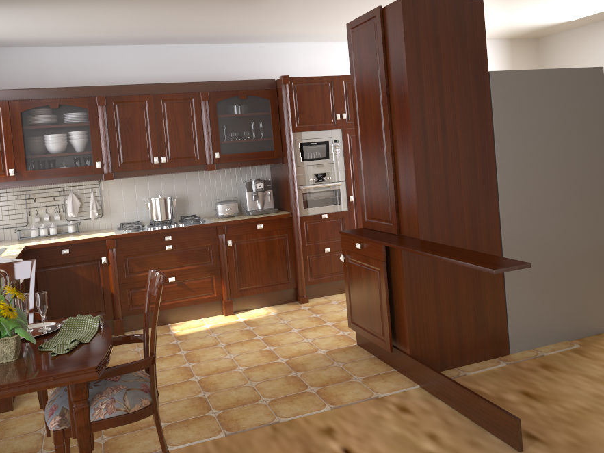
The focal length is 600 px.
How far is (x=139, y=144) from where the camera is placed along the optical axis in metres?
5.08

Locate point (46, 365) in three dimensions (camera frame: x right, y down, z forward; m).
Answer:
(-0.81, 0.44, 2.00)

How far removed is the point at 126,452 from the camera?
3.03 meters

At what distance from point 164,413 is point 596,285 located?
2815mm

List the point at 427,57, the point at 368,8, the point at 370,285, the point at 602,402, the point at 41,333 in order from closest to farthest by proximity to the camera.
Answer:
the point at 41,333
the point at 602,402
the point at 427,57
the point at 370,285
the point at 368,8

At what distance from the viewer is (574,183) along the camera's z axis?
3.86m

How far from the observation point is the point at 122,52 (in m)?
5.39

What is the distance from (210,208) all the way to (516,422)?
12.3 ft

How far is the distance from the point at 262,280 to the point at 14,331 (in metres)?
3.26

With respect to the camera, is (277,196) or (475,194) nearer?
(475,194)

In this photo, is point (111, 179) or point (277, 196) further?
point (277, 196)

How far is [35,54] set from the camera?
5166 mm

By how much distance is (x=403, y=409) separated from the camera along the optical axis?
3.21 metres

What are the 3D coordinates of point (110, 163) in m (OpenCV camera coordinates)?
(-1.58, -0.52, 5.00)

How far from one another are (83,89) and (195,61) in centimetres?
114

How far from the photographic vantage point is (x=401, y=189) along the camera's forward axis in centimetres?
363

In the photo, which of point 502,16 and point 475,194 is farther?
point 502,16

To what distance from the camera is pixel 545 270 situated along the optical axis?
3.84 metres

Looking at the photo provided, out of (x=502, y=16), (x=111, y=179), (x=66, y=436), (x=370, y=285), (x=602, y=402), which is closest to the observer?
(x=66, y=436)

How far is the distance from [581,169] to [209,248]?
9.85ft

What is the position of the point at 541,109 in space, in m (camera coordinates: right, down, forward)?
(1.51, -0.73, 3.73)

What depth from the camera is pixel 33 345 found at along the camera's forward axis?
2.24 m

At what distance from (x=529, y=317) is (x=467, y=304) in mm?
481
